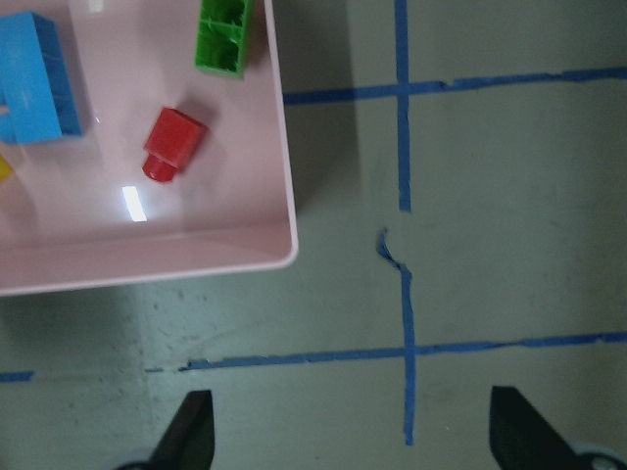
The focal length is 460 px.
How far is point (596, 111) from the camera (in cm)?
37.9
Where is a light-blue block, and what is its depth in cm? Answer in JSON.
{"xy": [35, 92], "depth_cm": 34.6}
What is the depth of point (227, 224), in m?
0.402
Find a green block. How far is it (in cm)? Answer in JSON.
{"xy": [225, 19], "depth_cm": 34.2}
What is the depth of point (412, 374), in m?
0.433
